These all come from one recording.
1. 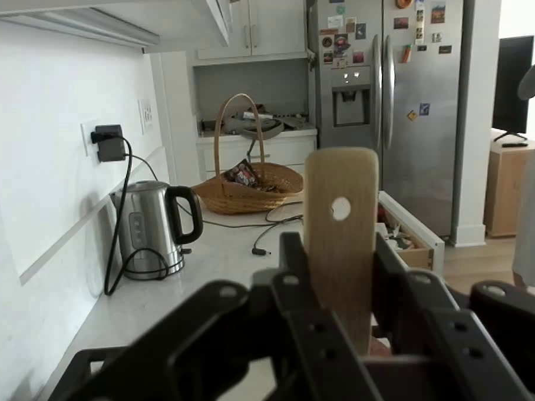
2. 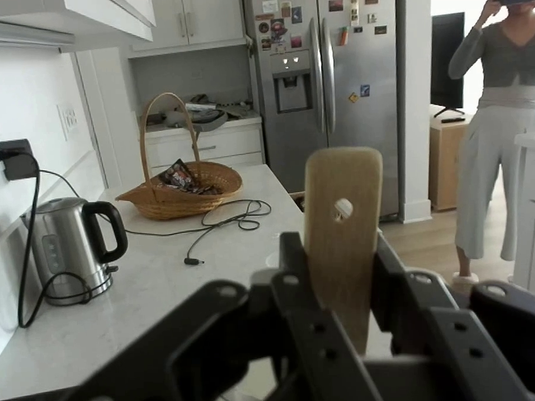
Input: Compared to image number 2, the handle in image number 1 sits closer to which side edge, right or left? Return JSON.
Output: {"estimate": "right"}
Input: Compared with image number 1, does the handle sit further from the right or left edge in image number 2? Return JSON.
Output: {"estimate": "right"}
